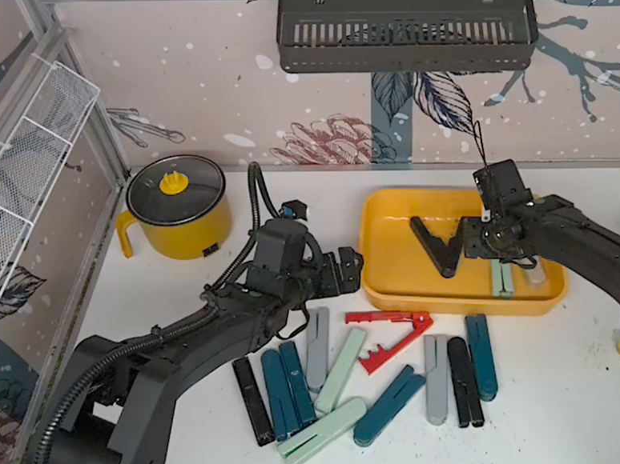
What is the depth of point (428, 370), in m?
0.932
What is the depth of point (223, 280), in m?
0.736
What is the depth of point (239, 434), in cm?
87.9
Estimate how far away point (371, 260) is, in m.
1.072
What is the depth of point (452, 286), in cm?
104.2
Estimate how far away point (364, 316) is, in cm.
99.5
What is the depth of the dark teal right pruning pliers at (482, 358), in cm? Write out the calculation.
Real span ≈ 14.1 cm
Edges: (474, 315), (490, 401)
Span in the image = √((490 - 474)² + (401 - 315)²) = 87 px
Focal length ≈ 580 px
Depth = focal length · real span / span in the image = 580 · 14.1 / 87 = 94.0 cm
